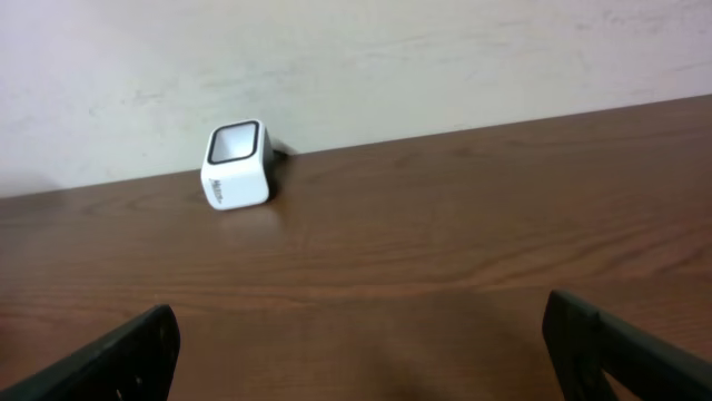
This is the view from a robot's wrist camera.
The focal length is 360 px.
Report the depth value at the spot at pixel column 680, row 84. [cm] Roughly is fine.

53cm

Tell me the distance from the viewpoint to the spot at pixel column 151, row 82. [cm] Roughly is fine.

58cm

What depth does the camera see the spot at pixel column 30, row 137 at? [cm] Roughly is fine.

65cm

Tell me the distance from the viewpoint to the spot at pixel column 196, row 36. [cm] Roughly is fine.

54cm

